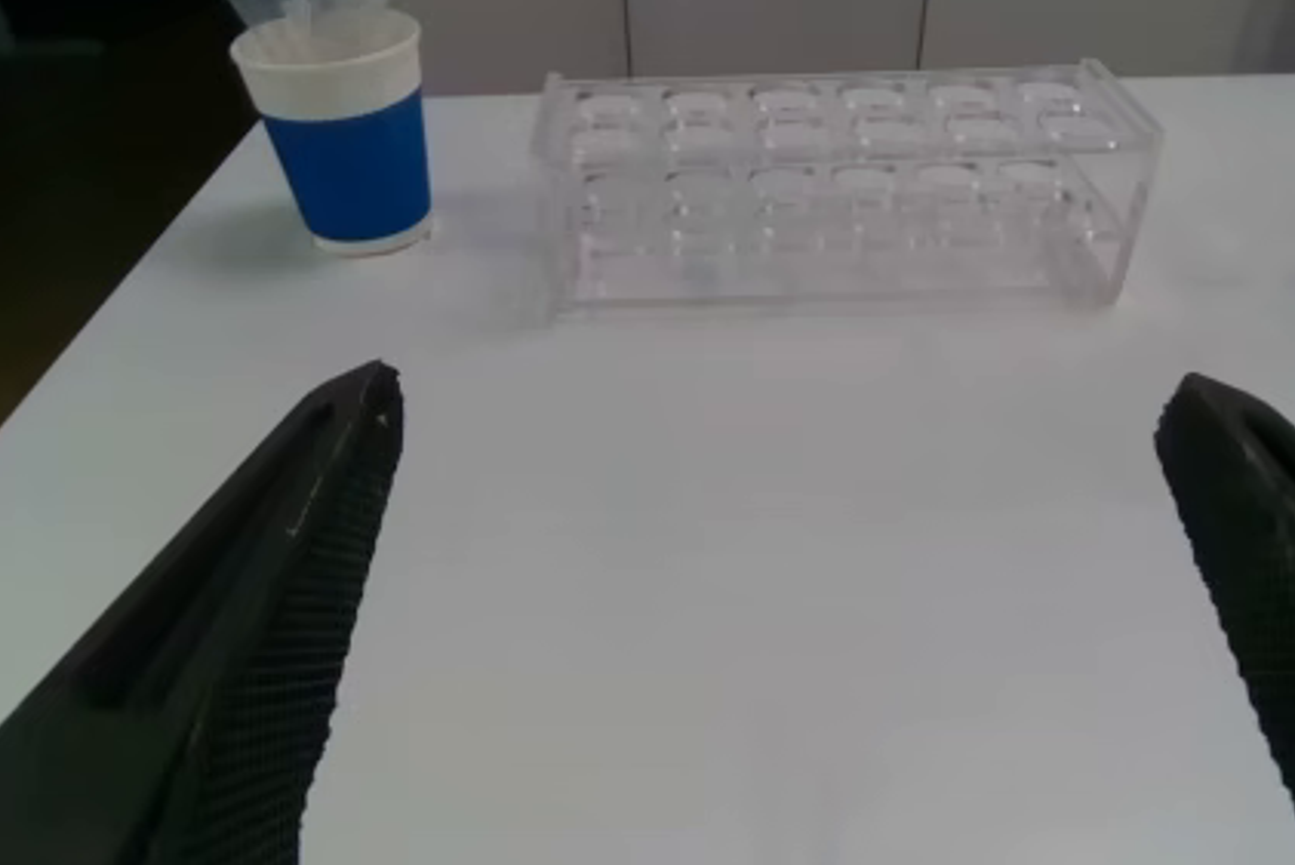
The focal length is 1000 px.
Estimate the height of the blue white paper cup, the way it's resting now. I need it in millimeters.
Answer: Approx. 86 mm
